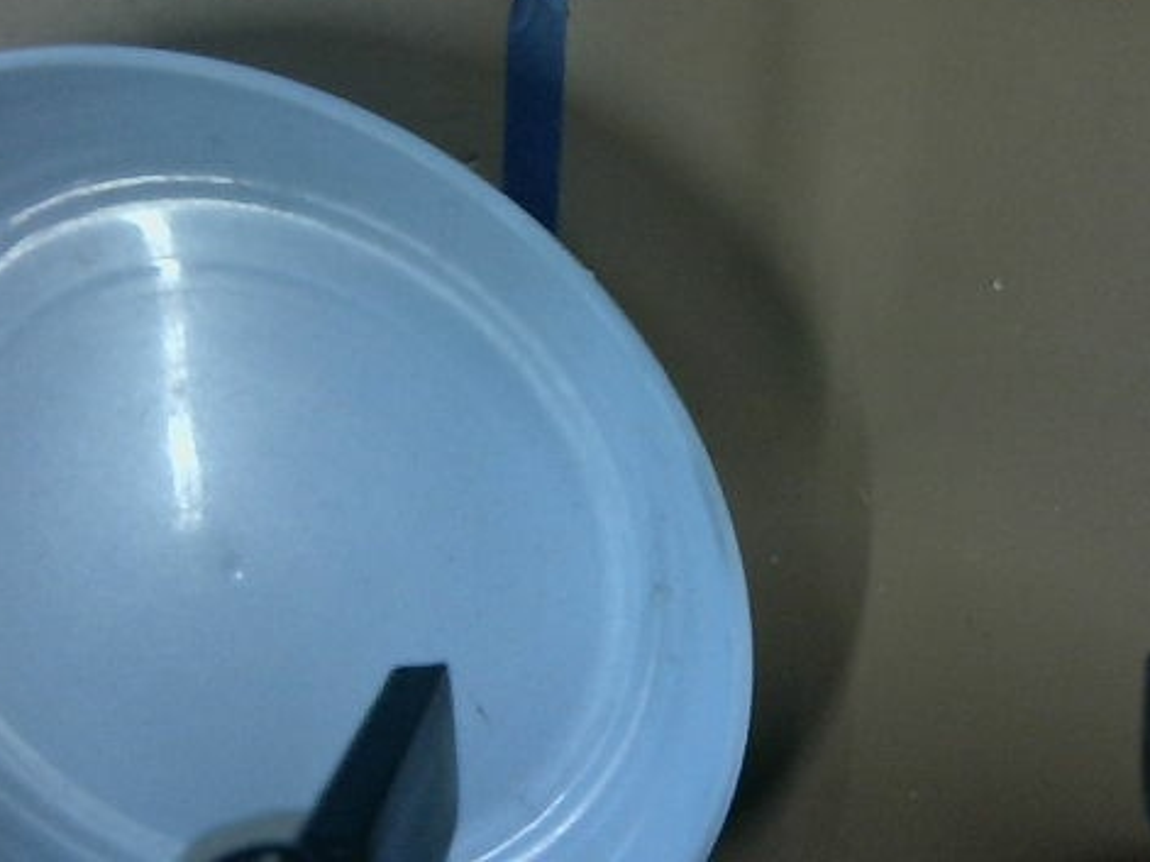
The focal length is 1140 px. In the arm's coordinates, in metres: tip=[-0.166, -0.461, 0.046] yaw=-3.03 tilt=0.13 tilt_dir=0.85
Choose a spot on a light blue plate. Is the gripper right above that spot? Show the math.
Light blue plate: pixel (289, 423)
Going straight down, the gripper lands at: (798, 544)
Offset right in the image ≈ -0.093 m
Offset up in the image ≈ 0.023 m
Image right, in the arm's axes = (cos(yaw), sin(yaw)) = (cos(-3.03), sin(-3.03)) = (-0.994, -0.111)
Image up, in the arm's axes = (-sin(yaw), cos(yaw)) = (0.111, -0.994)
Move = offset right * image right + offset up * image up = -0.093 * (-0.994, -0.111) + 0.023 * (0.111, -0.994) = (0.095, -0.013) m
New position = tip + move = (-0.166, -0.461) + (0.095, -0.013) = (-0.071, -0.474) m
Length of the move = sqrt(0.095^2 + (-0.013)^2) = 0.096 m
Lined up (within 0.02 m)? 0.096 >= 0.02, so no
